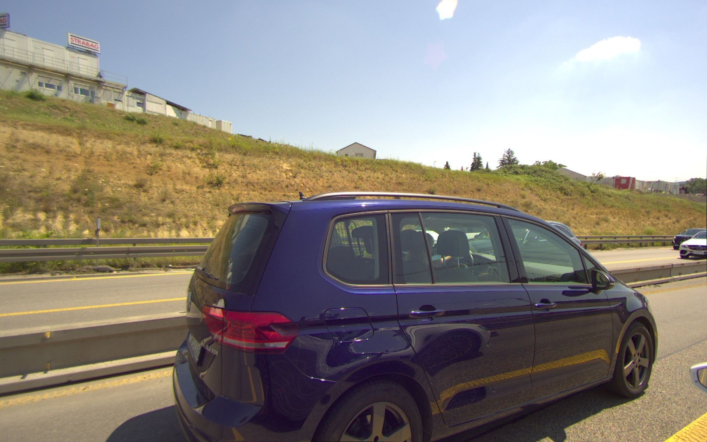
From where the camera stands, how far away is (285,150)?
980 inches

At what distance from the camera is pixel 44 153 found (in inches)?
636

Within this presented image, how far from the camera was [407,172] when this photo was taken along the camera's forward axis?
29.8 meters

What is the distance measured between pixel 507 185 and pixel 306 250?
36206mm

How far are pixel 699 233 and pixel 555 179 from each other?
22.7 meters

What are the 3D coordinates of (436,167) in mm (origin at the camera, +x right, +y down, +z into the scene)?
(7257, -4904, 32888)

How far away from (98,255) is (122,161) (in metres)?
9.07

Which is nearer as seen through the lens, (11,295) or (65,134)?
(11,295)

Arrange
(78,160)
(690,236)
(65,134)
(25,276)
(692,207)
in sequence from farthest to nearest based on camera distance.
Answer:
(692,207) → (690,236) → (65,134) → (78,160) → (25,276)

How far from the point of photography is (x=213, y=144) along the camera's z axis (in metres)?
22.0

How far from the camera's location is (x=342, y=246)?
3050 mm

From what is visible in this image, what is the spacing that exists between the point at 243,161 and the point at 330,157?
23.0ft

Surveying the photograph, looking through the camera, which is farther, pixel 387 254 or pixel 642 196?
pixel 642 196

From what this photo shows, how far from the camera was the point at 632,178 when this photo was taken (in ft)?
240

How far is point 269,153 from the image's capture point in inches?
933

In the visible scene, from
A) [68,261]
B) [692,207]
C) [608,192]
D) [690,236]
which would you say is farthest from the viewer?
[692,207]

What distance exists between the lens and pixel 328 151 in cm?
2718

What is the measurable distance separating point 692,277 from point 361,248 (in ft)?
41.4

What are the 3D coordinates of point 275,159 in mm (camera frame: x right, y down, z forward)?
(-5226, -4020, 23544)

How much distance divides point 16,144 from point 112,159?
141 inches

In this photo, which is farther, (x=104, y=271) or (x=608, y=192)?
(x=608, y=192)

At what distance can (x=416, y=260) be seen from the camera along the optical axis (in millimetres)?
2170

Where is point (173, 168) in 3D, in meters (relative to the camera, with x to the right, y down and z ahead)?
(-9.42, -2.71, 18.74)
